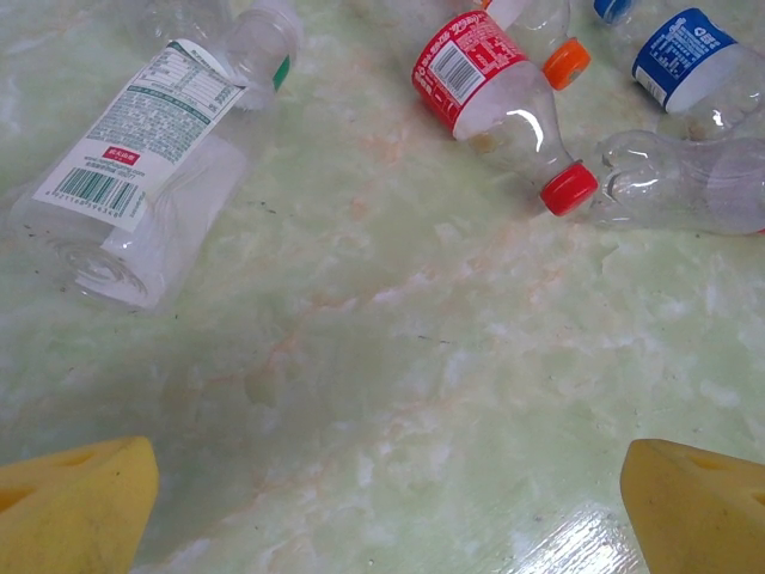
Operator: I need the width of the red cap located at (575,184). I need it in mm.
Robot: 21 mm.
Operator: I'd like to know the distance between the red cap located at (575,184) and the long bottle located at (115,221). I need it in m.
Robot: 0.229 m.
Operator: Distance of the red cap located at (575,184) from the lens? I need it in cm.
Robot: 26.5 cm.
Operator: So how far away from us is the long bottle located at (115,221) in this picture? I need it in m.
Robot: 0.167 m.
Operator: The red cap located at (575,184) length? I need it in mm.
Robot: 30 mm.
